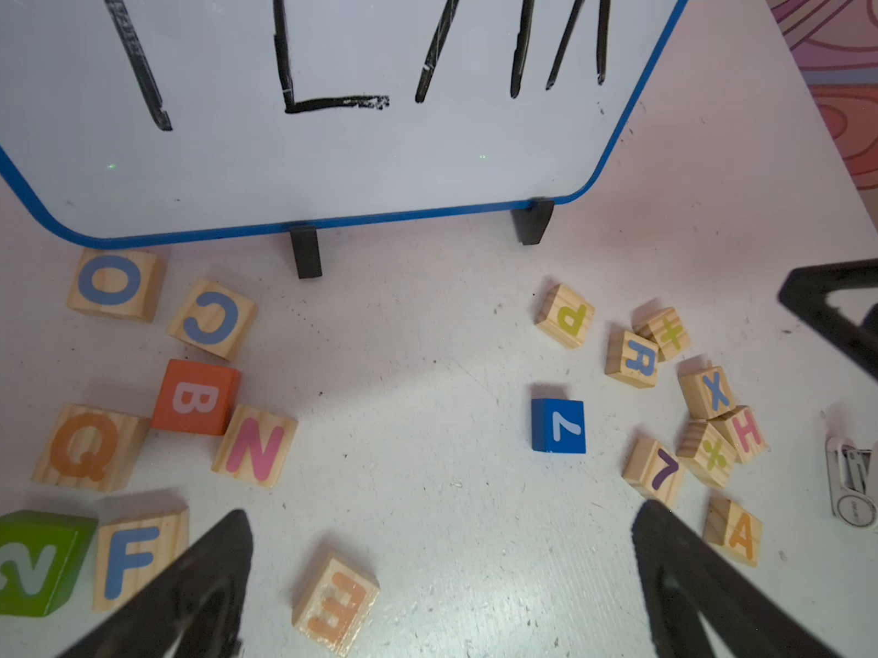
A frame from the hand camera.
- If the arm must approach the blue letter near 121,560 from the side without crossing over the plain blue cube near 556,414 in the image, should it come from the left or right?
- left
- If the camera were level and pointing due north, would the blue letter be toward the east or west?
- west
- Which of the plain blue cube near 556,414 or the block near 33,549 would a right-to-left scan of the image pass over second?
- the block
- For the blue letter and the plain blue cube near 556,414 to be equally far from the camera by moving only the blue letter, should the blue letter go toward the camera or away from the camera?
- away from the camera
